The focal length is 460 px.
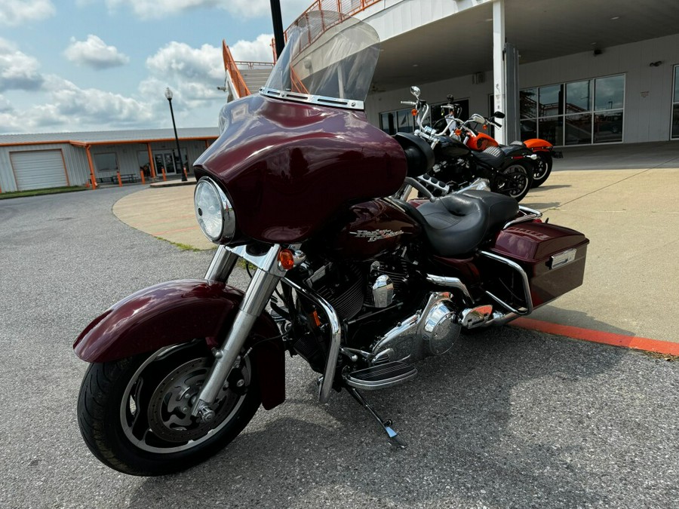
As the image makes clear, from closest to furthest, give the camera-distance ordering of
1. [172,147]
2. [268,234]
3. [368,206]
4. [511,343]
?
[268,234]
[368,206]
[511,343]
[172,147]

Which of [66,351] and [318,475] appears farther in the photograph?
[66,351]

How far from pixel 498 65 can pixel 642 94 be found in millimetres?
10487

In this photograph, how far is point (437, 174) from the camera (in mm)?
7004

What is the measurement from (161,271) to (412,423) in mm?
4385

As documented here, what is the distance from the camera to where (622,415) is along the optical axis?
2.38 meters

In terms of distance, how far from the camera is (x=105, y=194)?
75.7ft

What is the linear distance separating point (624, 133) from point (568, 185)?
11.7m

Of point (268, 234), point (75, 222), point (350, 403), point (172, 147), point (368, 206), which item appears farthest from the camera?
point (172, 147)

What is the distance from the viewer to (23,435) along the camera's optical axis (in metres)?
2.60

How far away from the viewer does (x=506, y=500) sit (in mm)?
1903

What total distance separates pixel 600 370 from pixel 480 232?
43.9 inches

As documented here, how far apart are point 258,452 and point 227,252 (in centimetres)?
101

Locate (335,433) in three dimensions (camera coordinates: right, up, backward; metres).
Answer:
(-0.02, -0.94, -2.41)

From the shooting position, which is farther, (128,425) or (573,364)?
(573,364)

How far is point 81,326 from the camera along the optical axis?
4.21 metres

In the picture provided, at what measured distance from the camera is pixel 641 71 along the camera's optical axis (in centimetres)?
1745

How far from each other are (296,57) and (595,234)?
4722mm

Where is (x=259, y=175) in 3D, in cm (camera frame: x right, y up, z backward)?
(-31, 31, -179)

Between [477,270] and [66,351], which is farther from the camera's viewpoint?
[66,351]

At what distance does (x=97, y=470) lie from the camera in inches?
89.1

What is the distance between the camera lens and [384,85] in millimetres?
24906

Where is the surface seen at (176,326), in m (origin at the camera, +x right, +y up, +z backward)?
(-0.69, -0.31, -1.97)
